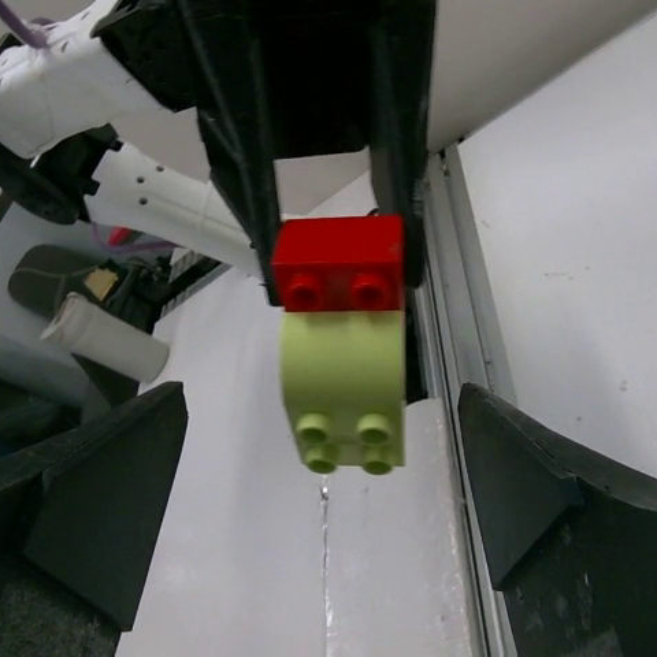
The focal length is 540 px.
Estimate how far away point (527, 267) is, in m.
0.515
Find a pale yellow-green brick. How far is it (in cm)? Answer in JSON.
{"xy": [344, 390], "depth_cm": 13.9}
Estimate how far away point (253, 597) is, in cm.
55.0
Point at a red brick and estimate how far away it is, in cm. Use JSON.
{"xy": [341, 260], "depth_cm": 13.1}
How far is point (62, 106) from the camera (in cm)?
35.3
